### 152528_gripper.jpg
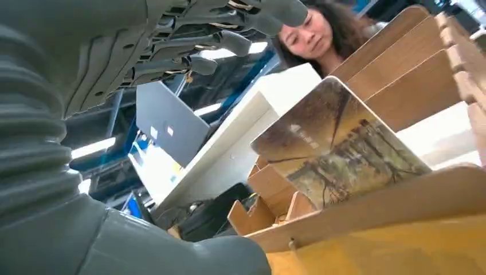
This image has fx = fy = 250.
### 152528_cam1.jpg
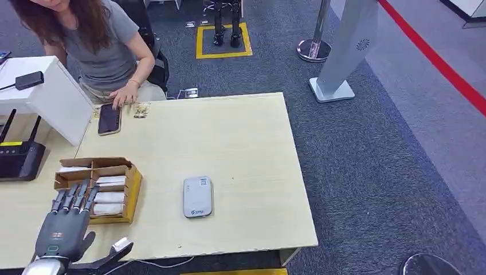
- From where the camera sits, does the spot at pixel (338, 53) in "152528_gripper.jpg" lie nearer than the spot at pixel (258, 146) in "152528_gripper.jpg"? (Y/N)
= N
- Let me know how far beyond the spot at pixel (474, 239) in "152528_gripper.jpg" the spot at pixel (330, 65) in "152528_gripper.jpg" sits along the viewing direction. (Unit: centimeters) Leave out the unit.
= 70.8
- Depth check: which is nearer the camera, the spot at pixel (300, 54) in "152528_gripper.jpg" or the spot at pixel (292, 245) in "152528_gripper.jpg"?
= spot at pixel (292, 245) in "152528_gripper.jpg"
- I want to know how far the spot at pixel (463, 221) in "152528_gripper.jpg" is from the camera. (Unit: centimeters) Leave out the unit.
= 8.5
